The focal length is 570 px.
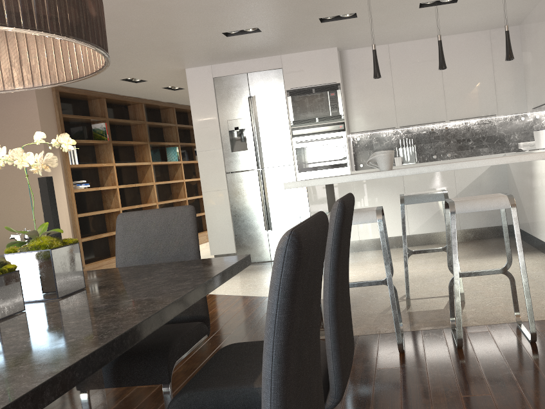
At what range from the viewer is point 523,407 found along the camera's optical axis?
219cm

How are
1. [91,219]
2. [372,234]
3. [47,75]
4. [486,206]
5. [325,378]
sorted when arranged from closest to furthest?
[325,378], [47,75], [486,206], [372,234], [91,219]

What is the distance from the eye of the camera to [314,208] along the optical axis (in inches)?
275

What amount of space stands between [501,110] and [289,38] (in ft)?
8.89

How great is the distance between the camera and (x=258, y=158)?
7123 mm

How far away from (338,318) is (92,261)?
7.01m

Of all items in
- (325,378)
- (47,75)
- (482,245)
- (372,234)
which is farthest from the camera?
(372,234)

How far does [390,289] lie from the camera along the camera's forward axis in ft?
9.87

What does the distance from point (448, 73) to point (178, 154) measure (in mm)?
4988

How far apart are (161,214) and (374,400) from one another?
1.26 m

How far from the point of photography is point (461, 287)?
3.90 m

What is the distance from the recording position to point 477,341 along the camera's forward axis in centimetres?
306

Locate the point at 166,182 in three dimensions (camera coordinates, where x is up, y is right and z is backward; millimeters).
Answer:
(357, -1720, -9535)

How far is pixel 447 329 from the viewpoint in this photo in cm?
335

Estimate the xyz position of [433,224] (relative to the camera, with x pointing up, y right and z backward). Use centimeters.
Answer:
(-24, 194, -666)

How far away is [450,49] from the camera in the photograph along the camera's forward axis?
6.72 metres

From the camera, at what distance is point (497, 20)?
6.17 m

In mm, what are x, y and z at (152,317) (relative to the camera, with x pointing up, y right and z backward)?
(-263, -275, -1351)

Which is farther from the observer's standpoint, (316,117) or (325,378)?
(316,117)

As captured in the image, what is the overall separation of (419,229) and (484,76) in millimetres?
2017

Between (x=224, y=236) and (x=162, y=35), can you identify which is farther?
(x=224, y=236)

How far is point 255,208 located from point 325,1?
2940mm

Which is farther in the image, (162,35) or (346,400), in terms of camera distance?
(162,35)
